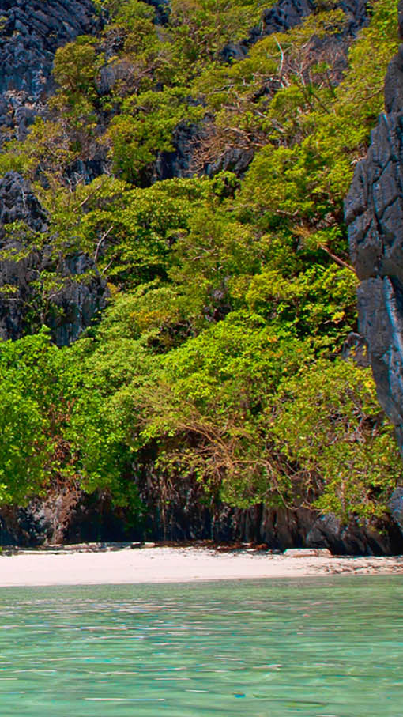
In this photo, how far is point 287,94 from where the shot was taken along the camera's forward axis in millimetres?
23915

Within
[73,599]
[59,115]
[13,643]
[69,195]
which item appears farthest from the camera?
[59,115]

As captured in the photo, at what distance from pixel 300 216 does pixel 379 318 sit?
811cm

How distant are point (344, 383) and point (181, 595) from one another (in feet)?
22.8

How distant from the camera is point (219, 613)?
25.6ft

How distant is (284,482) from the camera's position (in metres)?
17.6

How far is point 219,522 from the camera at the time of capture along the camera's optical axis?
2041 centimetres

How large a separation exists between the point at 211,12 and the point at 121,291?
1753cm

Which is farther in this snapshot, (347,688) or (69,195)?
(69,195)

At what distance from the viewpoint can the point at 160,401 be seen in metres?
19.2

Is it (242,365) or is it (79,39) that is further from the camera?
(79,39)

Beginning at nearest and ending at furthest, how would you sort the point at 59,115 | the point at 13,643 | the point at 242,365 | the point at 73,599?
the point at 13,643 < the point at 73,599 < the point at 242,365 < the point at 59,115

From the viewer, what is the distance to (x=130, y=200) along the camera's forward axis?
26.0 meters

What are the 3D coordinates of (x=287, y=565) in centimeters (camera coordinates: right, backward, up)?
(148, -1550, -357)

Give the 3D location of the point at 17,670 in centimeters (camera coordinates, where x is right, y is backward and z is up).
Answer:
(-98, -476, -166)

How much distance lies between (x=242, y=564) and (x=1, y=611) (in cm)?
783

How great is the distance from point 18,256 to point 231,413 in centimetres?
719

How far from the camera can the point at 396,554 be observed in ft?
52.8

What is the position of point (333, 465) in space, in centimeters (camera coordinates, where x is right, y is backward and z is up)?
(234, -1571, -187)

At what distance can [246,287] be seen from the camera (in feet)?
67.1

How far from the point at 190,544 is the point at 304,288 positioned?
6380 millimetres

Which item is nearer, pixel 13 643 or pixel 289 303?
pixel 13 643

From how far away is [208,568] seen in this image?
15230 millimetres
